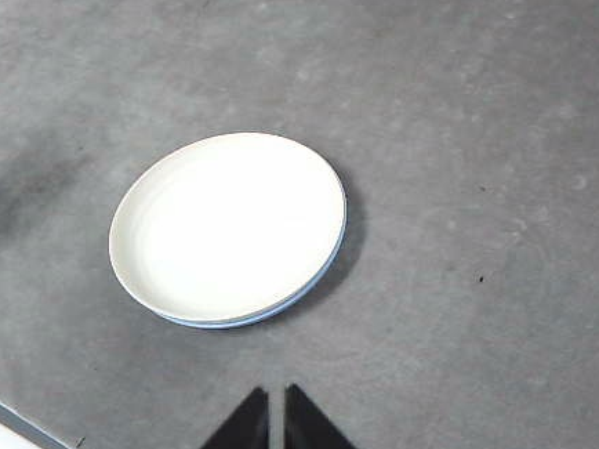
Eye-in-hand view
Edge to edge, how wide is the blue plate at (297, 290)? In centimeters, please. Around 21.1 cm, I'd say.
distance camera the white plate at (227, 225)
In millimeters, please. 548 mm.
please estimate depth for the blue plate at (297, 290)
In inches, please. Roughly 18.7 in from the viewpoint.
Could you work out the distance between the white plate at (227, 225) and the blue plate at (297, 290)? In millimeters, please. Somewhere around 108 mm.
